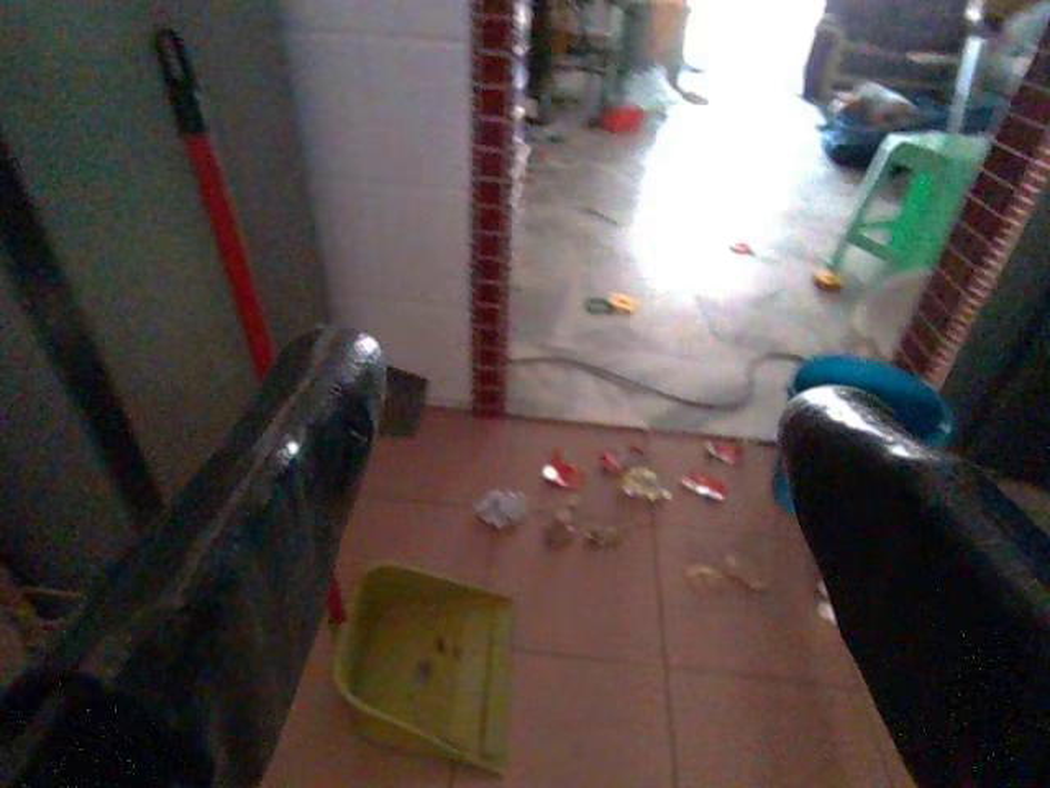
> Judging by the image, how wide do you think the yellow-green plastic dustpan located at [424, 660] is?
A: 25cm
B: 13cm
A: 25cm
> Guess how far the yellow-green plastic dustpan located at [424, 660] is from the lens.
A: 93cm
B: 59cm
A: 93cm
